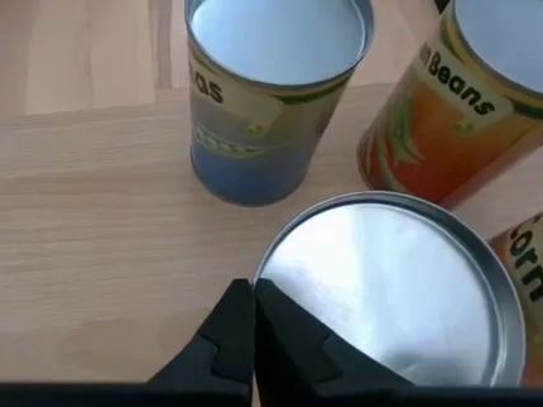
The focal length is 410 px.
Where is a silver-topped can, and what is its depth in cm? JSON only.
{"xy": [378, 261], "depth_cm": 12.2}
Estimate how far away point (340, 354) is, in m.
0.06
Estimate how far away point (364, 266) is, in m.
0.12
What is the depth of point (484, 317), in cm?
12.0
